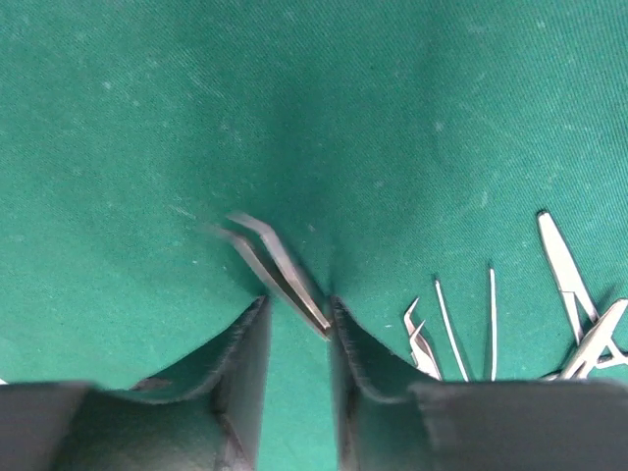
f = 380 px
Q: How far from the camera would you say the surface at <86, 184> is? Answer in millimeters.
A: Estimated at 117 millimetres.
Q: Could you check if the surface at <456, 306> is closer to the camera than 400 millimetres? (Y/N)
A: Y
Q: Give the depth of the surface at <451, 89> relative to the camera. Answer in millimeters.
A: Around 98 millimetres.
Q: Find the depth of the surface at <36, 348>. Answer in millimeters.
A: Looks like 176 millimetres.
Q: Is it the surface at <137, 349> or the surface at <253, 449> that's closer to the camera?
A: The surface at <253, 449>, it seems.
